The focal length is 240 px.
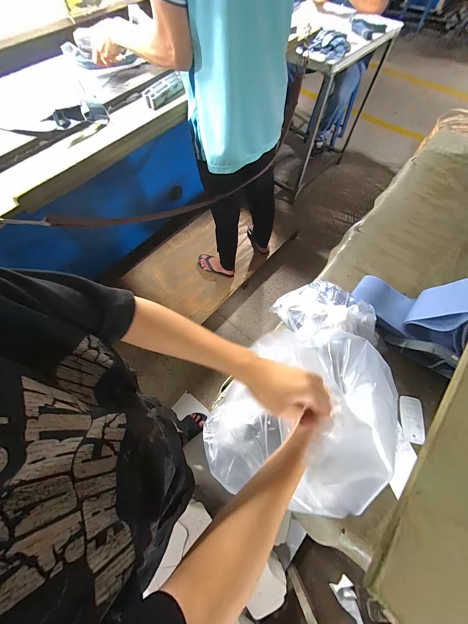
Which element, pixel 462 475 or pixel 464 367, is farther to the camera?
pixel 464 367

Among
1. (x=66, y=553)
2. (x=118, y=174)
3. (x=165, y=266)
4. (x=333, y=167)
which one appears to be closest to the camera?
(x=66, y=553)

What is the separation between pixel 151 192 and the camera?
1419mm

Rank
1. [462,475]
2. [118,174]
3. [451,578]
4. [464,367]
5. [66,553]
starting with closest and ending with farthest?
[66,553]
[451,578]
[462,475]
[464,367]
[118,174]

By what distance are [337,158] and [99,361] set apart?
2.515 m

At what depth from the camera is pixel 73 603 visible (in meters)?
0.180

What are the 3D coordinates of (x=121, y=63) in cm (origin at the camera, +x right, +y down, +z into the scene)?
(-36.8, -81.1, 73.1)

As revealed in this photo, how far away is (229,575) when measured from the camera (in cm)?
27.2

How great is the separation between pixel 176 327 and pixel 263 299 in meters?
1.304

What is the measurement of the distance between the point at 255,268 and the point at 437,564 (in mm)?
1347

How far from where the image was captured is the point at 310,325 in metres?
0.605

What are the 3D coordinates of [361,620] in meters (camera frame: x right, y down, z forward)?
(0.538, 1.309, 1.067)

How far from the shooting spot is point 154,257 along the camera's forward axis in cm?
160.4

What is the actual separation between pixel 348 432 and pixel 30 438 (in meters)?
0.347

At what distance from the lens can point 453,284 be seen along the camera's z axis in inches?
22.20

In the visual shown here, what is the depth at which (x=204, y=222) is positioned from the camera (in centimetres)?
166.9

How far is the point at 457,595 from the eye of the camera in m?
0.318

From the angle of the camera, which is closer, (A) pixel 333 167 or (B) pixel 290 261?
(B) pixel 290 261

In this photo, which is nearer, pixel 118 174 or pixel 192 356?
pixel 192 356

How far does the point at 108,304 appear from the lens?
1.034 feet

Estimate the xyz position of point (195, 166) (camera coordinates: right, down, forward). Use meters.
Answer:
(-0.210, -0.778, 1.227)

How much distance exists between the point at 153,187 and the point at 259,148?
0.825m

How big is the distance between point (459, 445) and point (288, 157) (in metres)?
2.459
